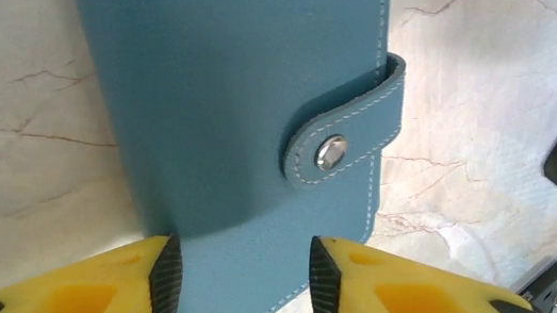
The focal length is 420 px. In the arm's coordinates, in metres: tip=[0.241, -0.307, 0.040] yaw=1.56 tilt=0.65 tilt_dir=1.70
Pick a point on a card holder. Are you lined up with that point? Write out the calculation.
Card holder: at (227, 78)
Where the gripper would land if it went straight down: (224, 239)
Offset right in the image ≈ 0.000 m
Offset up in the image ≈ 0.041 m
Image right, in the arm's axes = (cos(yaw), sin(yaw)) = (cos(1.56), sin(1.56)) = (0.011, 1.000)
Image up, in the arm's axes = (-sin(yaw), cos(yaw)) = (-1.000, 0.011)
Move = offset right · image right + offset up · image up = 0.000 · (0.011, 1.000) + 0.041 · (-1.000, 0.011) = (-0.041, 0.000) m
Target = tip + move = (0.241, -0.307) + (-0.041, 0.000) = (0.200, -0.307) m
Length of the move = √((-0.041)² + 0.000²) = 0.041 m
Lined up (within 0.02 m)? 0.041 ≥ 0.02, so no
